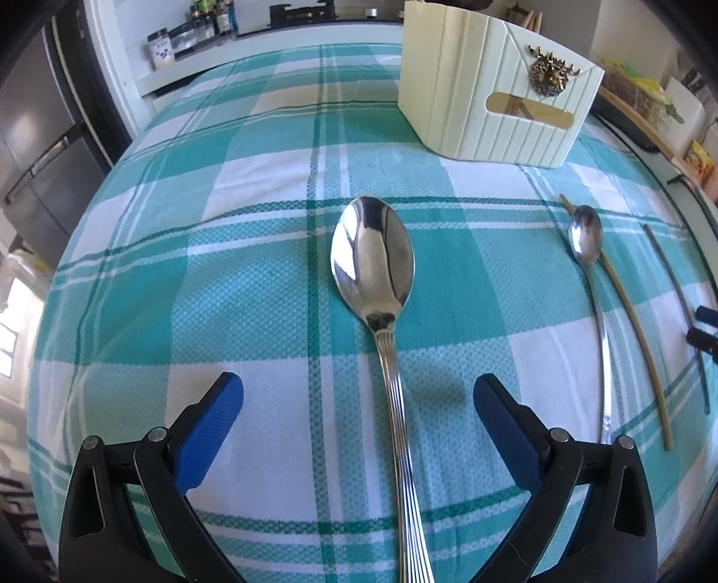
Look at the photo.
<question>How much farther than pixel 431,515 is pixel 283,198 from the camera? No need to be exact. Answer in a sentence.</question>
<answer>I'd say 3 in.</answer>
<question>How much farther than pixel 378,123 is pixel 304,67 from the camera? No need to be exact. Answer in a sentence.</question>
<answer>I'd say 4 in.</answer>
<question>Which is at a greater distance from the camera, pixel 200,298 or pixel 330,459? Answer in a sentence.</question>
<answer>My answer is pixel 200,298.</answer>
<question>Camera-to-pixel 377,467 range? No need to be exact. Answer in a sentence.</question>
<answer>Its depth is about 4 in.</answer>
